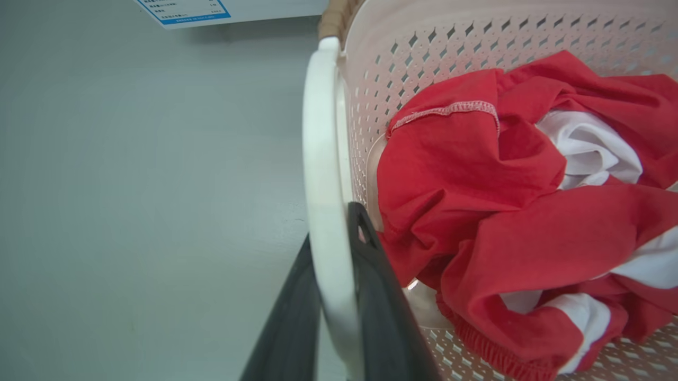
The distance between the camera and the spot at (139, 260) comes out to 24.5 centimeters.
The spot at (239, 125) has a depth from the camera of 26.2 centimeters.
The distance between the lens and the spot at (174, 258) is 24.5 centimeters.
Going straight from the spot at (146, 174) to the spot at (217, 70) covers 12.7 centimeters.
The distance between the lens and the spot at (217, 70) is 26.1 centimeters.
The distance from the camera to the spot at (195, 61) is 26.2 centimeters.
